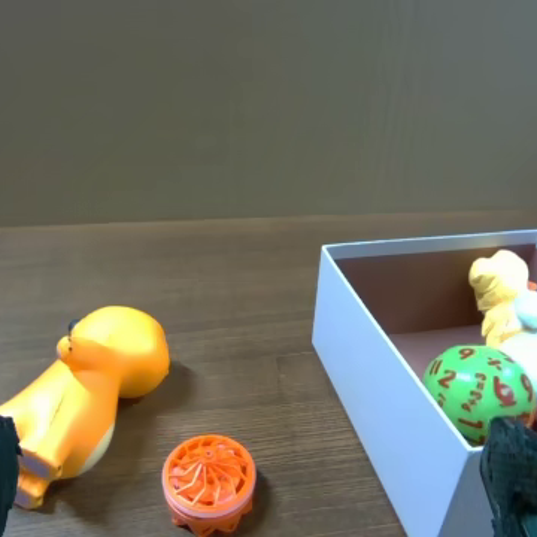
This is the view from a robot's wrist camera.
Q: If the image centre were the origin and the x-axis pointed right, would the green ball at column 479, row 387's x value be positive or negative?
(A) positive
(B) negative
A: (A)
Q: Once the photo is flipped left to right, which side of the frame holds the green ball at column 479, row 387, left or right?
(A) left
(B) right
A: (A)
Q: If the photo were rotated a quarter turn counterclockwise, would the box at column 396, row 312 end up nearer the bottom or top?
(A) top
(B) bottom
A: (A)
